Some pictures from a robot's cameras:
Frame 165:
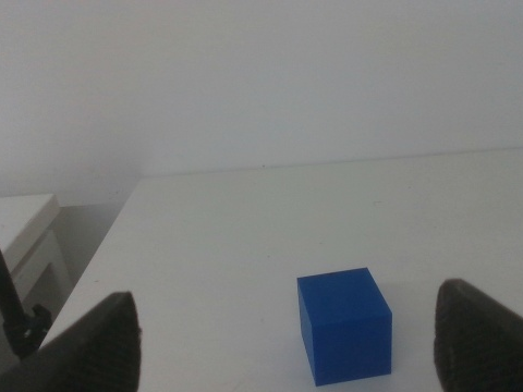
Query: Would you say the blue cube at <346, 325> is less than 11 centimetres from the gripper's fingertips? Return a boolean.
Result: false
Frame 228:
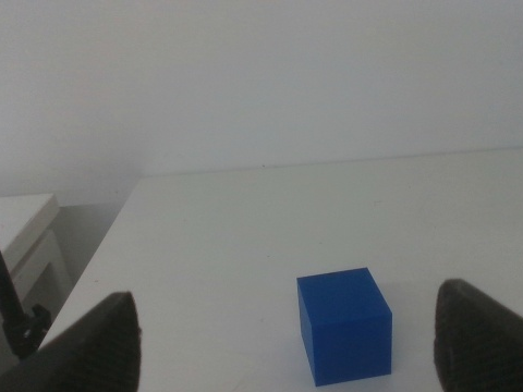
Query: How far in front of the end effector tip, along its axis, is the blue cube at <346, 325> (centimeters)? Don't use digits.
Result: fourteen centimetres
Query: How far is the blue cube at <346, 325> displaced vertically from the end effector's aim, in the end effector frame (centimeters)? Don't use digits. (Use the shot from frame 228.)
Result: eleven centimetres down
